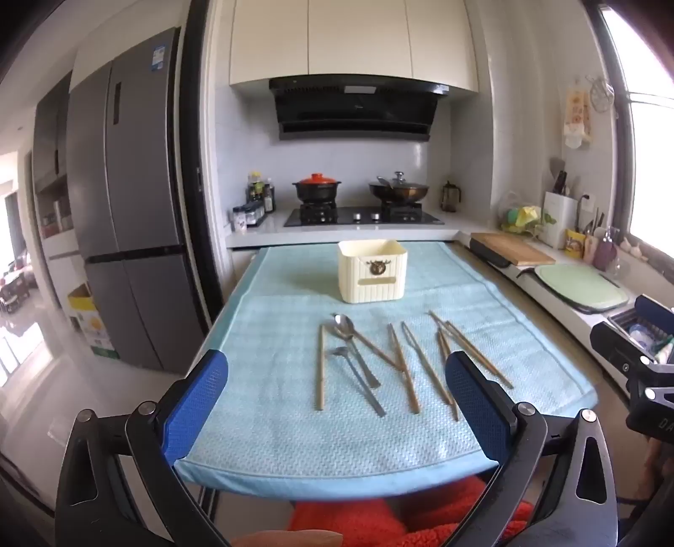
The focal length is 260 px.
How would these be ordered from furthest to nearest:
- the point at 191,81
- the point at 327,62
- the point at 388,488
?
1. the point at 327,62
2. the point at 191,81
3. the point at 388,488

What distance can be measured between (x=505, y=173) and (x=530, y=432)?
1.385 metres

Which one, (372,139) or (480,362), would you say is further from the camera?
(372,139)

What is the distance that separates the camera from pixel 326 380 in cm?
42.2

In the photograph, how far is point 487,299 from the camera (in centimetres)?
63.8

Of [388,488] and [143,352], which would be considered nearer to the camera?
[388,488]

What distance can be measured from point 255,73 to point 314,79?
0.937 ft

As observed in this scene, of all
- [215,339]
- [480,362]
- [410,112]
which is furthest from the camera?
[410,112]

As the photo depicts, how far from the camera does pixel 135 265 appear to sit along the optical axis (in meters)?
1.004

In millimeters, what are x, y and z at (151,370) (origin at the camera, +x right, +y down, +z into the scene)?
(-1197, 604, 1318)

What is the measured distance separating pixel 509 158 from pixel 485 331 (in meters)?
1.026

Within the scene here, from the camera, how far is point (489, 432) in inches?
2.68

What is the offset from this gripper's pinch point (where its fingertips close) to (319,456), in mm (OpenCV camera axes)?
(-19, 201, 156)

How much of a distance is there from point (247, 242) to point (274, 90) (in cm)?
75.0

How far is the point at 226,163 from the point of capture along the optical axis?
103.1 centimetres

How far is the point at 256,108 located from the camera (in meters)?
1.285

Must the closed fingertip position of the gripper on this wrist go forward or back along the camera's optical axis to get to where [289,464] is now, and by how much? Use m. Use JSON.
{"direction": "forward", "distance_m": 0.145}

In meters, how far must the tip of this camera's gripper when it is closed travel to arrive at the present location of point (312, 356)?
0.368

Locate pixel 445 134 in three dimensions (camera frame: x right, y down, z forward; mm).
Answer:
(714, -938, 1386)

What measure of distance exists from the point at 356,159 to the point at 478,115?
0.779 metres

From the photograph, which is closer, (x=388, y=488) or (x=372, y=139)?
(x=388, y=488)

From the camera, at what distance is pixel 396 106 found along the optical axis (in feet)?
3.827

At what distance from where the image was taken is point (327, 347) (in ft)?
1.647

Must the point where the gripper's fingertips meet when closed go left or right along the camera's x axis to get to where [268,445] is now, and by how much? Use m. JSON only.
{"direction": "left", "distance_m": 0.091}

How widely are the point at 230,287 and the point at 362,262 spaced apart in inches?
29.01

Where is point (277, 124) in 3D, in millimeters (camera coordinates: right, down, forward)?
(-341, -928, 1339)

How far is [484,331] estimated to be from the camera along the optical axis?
20.14 inches
